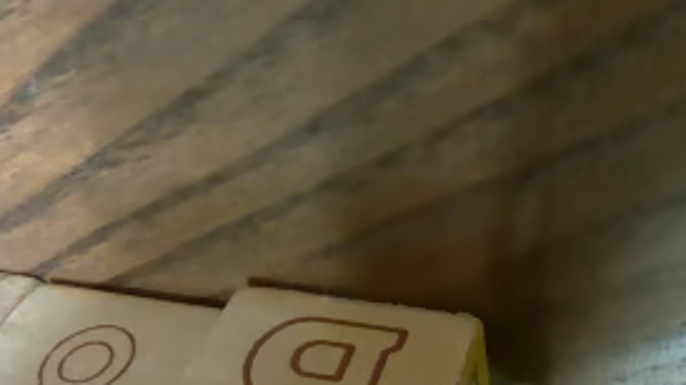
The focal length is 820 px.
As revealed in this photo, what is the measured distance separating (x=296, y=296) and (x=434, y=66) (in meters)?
0.04

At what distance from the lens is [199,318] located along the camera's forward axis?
4.24 inches

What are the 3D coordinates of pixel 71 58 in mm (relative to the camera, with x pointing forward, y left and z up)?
(90, 27, 14)

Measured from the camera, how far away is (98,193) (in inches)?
4.06

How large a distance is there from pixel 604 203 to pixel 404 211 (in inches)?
0.84

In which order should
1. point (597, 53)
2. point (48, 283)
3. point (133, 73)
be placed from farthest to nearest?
1. point (48, 283)
2. point (133, 73)
3. point (597, 53)

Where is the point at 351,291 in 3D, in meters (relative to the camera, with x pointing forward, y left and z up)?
(0.098, -0.001, -0.012)

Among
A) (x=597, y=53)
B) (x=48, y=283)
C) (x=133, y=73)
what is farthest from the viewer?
(x=48, y=283)

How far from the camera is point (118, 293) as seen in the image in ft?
0.37

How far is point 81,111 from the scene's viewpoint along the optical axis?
0.310ft

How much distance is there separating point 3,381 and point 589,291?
0.07 metres

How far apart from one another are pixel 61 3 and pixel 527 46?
46 millimetres

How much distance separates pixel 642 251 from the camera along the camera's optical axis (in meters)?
0.08

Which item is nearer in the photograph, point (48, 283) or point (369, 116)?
point (369, 116)

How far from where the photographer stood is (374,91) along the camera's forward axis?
0.08 metres

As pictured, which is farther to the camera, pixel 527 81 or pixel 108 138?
pixel 108 138

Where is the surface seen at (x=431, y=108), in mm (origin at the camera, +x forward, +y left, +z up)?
(76, -9, 8)

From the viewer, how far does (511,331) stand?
0.304 ft

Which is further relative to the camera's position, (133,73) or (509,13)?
(133,73)

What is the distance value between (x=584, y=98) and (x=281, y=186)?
3.6 centimetres

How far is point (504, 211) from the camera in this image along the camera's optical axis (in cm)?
8.1

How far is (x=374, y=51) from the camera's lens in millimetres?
75

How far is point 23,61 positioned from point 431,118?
45 mm
